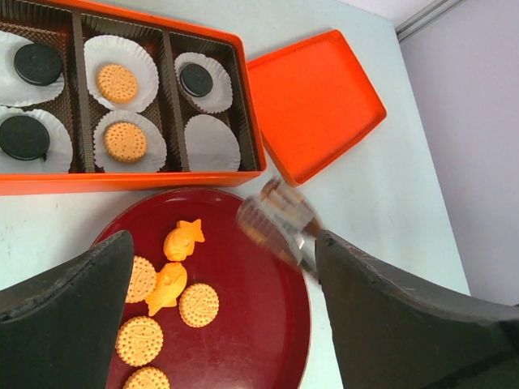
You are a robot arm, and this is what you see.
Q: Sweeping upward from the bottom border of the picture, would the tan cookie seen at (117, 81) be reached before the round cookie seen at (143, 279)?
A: no
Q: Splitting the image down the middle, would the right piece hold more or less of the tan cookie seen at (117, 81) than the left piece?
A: less
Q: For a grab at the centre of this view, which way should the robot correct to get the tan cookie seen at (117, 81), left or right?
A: left
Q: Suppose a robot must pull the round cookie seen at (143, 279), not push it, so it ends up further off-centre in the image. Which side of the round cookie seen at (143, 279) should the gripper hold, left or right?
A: left
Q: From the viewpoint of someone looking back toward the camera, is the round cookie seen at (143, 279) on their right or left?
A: right
